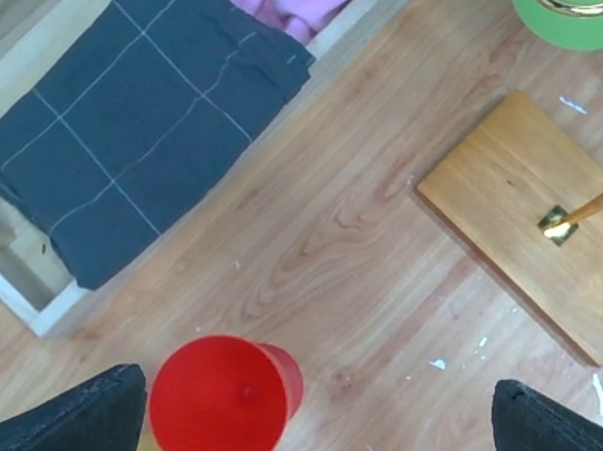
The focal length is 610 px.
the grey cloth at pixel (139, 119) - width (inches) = 9.2
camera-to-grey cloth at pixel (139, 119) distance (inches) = 18.9
